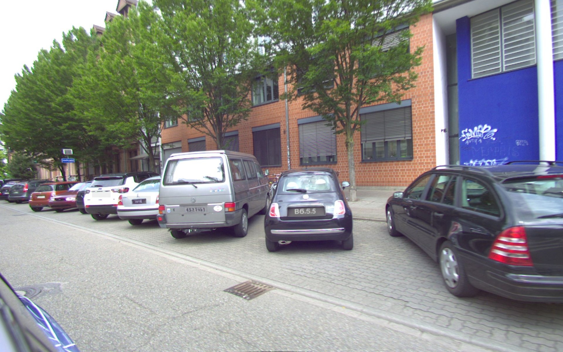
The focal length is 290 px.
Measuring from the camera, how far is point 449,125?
13.8 m

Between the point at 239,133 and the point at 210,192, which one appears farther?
the point at 239,133

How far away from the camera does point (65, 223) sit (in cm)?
1040

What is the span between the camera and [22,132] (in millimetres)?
25200

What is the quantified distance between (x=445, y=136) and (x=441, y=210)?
36.3 ft

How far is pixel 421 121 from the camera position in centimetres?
1209

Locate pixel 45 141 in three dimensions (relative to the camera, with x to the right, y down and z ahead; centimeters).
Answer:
(-2298, -319, 2896)

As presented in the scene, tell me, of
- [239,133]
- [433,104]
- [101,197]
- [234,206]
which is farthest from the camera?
[239,133]

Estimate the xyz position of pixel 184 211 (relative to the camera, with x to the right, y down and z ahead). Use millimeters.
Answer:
(-1947, 738, 6183)

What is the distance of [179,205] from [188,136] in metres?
18.0

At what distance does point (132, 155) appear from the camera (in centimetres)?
2969

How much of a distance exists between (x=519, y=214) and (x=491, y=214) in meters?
0.21

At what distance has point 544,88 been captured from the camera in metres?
9.82

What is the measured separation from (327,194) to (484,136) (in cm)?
1004

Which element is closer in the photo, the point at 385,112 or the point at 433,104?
the point at 433,104

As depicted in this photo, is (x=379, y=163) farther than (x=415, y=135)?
Yes

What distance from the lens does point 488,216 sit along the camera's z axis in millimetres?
2804

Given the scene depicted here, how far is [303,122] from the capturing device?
16.0 metres

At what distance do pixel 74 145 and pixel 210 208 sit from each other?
2598cm

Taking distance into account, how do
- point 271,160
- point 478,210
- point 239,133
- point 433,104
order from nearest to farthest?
point 478,210 < point 433,104 < point 271,160 < point 239,133

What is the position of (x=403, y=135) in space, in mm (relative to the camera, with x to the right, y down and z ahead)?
(5480, -1658, 12705)

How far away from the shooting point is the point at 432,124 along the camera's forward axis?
11834 mm

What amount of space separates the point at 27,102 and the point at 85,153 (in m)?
5.16
